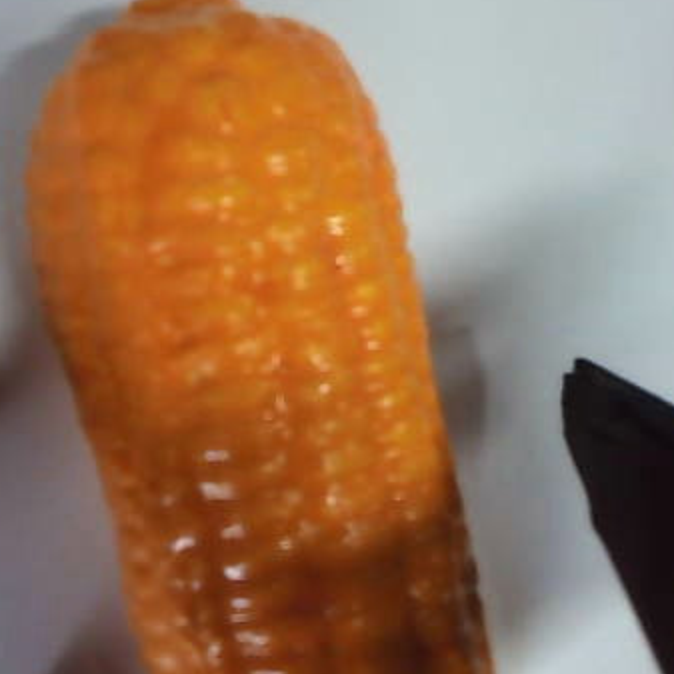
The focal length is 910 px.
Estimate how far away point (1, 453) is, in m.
0.10
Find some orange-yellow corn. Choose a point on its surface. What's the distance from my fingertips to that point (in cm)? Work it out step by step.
Where the fingertips would meet: at (270, 394), depth ≈ 13.3 cm
Orange-yellow corn: at (257, 393), depth ≈ 10.4 cm
Ahead = object depth - fingertip depth = 10.4 - 13.3 = -2.9 cm
Right of the fingertips ≈ -0.2 cm
Down from the fingertips ≈ -0.6 cm
Straight-line distance = √(ahead² + right² + down²) = √((-2.9)² + (-0.2)² + (-0.6)²) = 3.0 cm
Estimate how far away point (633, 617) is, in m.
0.08
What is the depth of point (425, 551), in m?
0.11
